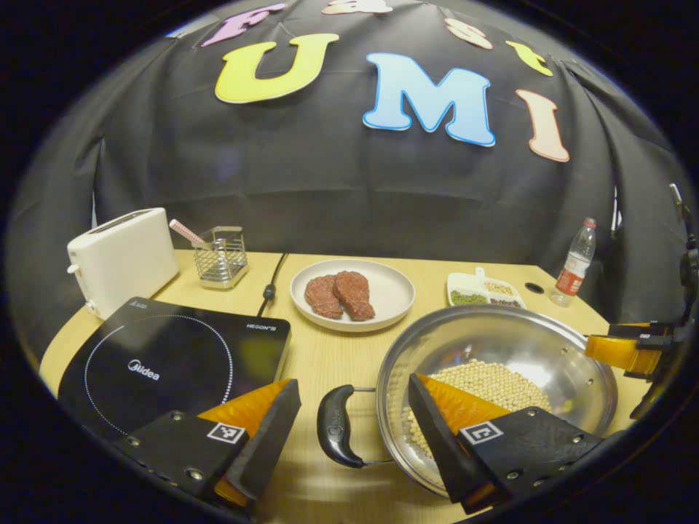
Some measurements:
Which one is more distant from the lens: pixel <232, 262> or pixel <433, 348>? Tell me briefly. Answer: Pixel <232, 262> is more distant.
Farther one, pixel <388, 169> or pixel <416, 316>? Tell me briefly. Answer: My answer is pixel <388, 169>.
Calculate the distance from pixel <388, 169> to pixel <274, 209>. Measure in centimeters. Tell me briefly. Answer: Best guess: 30.8 centimeters.
